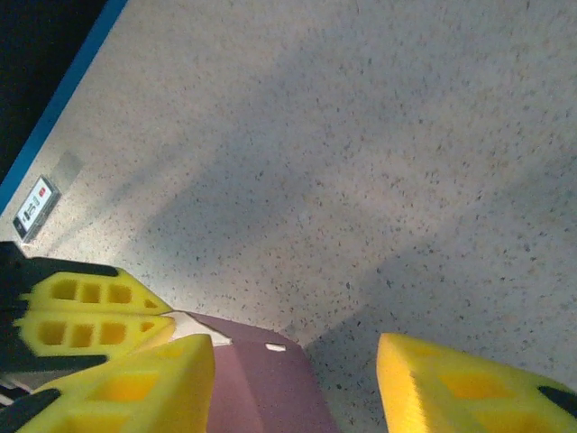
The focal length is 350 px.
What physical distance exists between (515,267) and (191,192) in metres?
0.30

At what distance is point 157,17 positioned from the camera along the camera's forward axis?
0.49 meters

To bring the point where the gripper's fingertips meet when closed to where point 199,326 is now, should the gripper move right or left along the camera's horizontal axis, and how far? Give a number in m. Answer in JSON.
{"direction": "left", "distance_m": 0.044}

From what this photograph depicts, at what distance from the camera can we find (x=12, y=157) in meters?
0.59

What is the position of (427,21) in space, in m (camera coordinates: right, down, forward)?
(0.119, -0.172, 0.301)

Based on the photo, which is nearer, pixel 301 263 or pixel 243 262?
pixel 301 263

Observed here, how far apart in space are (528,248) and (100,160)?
18.89 inches

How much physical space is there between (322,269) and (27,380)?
20.2 centimetres

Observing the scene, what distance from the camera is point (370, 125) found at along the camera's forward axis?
0.30m

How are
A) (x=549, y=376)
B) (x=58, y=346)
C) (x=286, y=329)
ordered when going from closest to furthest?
(x=58, y=346) < (x=549, y=376) < (x=286, y=329)

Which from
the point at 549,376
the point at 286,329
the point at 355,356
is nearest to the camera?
the point at 549,376

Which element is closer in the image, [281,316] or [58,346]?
[58,346]

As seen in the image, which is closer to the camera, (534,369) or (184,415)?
(184,415)

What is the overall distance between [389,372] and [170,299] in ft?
1.01

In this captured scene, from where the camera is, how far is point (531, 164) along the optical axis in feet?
0.79

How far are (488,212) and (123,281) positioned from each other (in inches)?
9.25

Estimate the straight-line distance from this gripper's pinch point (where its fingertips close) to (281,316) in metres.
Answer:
0.21

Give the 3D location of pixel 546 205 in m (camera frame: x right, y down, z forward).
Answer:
(0.169, -0.010, 0.230)

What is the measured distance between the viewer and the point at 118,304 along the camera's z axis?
166mm

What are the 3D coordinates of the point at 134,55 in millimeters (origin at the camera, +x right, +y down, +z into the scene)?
(-217, -230, 489)

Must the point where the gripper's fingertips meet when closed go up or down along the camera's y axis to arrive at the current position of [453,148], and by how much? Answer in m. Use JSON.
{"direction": "up", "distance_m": 0.089}

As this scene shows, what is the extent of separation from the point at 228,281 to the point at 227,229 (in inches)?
1.99

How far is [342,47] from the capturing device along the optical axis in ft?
1.10

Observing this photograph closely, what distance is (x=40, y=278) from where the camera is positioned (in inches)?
6.16

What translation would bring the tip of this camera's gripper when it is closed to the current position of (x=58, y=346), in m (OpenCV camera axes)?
(-0.097, 0.018, 0.051)

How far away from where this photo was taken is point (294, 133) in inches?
13.17

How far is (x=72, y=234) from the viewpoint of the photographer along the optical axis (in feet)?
1.48
